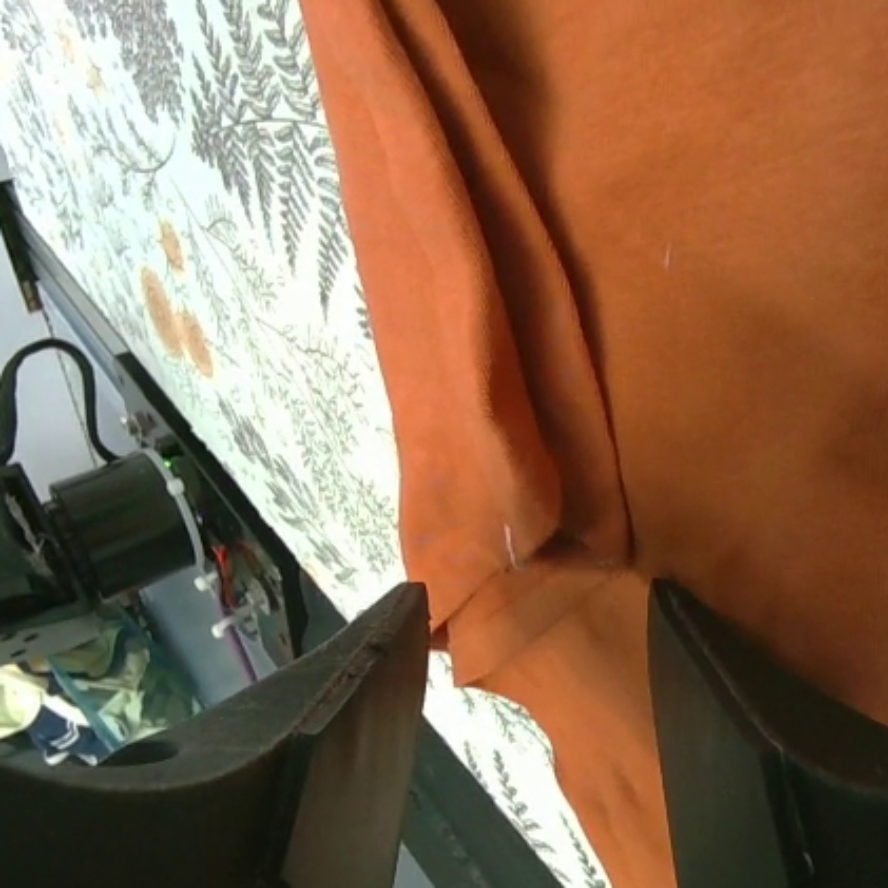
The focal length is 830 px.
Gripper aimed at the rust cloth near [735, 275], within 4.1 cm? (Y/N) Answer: N
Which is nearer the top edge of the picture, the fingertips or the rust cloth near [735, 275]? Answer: the rust cloth near [735, 275]
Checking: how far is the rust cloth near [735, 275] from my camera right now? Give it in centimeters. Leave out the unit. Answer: 11
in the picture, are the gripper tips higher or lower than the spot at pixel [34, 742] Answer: higher
